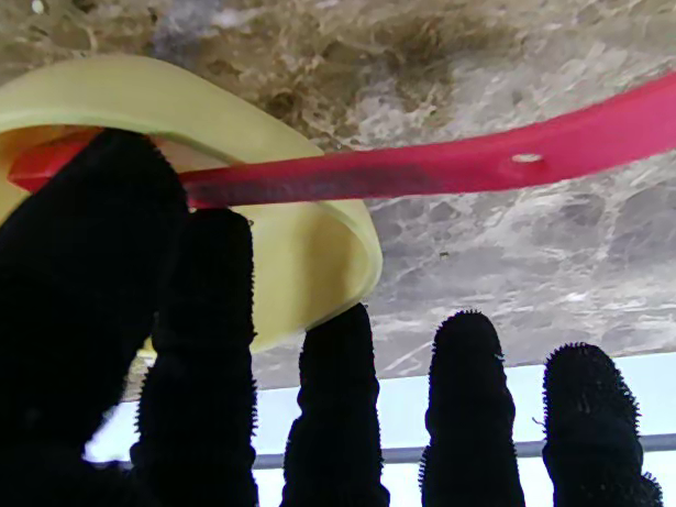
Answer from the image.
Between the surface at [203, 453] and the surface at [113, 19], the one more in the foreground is the surface at [203, 453].
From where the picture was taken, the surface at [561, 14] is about 13.5 cm away.
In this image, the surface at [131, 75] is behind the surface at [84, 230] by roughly 3.5 cm.
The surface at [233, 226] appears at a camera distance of 12.4 cm.
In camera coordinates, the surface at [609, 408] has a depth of 12.3 cm.
